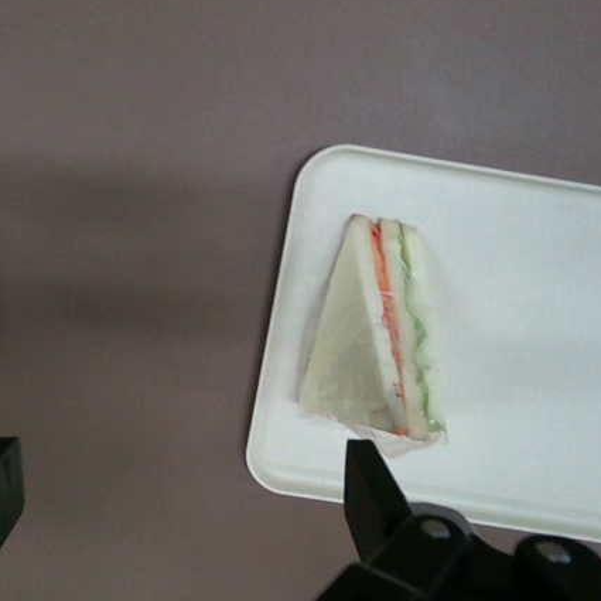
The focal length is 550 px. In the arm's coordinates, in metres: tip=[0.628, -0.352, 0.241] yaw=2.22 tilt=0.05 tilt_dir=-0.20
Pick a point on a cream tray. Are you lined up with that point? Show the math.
Cream tray: pixel (564, 347)
Going straight down, the gripper lands at: (222, 276)
Error right in the picture ≈ 0.251 m
Error up in the picture ≈ -0.055 m
Picture right, in the arm's axes = (cos(yaw), sin(yaw)) = (cos(2.22), sin(2.22)) = (-0.605, 0.797)
Picture up, in the arm's axes = (-sin(yaw), cos(yaw)) = (-0.797, -0.605)
Move = error right × picture right + error up × picture up = 0.251 × (-0.605, 0.797) + (-0.055) × (-0.797, -0.605) = (-0.108, 0.233) m
Goal = tip + move = (0.628, -0.352) + (-0.108, 0.233) = (0.520, -0.119) m
Length of the move = √((-0.108)² + 0.233²) = 0.257 m
Lined up (within 0.02 m)? 0.257 ≥ 0.02, so no
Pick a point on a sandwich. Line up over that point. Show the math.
Sandwich: pixel (381, 334)
Going straight down, the gripper lands at: (222, 276)
Error right in the picture ≈ 0.100 m
Error up in the picture ≈ -0.025 m
Picture right, in the arm's axes = (cos(yaw), sin(yaw)) = (cos(2.22), sin(2.22)) = (-0.605, 0.797)
Picture up, in the arm's axes = (-sin(yaw), cos(yaw)) = (-0.797, -0.605)
Move = error right × picture right + error up × picture up = 0.100 × (-0.605, 0.797) + (-0.025) × (-0.797, -0.605) = (-0.041, 0.095) m
Goal = tip + move = (0.628, -0.352) + (-0.041, 0.095) = (0.587, -0.257) m
Length of the move = √((-0.041)² + 0.095²) = 0.103 m
Lined up before moving (within 0.02 m)? 0.103 ≥ 0.02, so no
